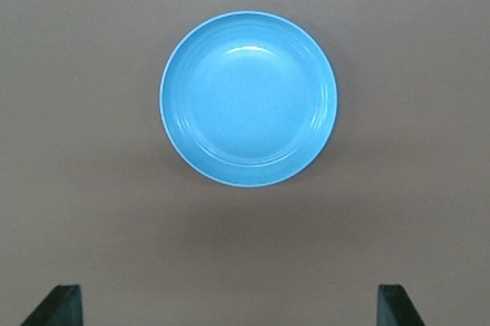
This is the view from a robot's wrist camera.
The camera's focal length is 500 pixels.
Input: how far up or down should you move the gripper, in its own frame, to line up on the blue plate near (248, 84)?
Output: Up: 5.1 cm.
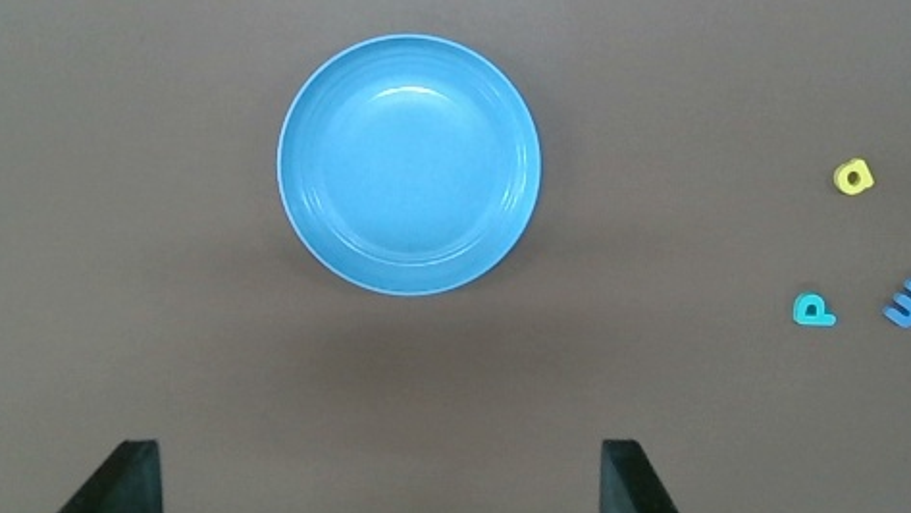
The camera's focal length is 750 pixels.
Input: how far up or down should you move the gripper, in its own frame, to line up on the blue plate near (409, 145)?
Output: Up: 4.8 cm.
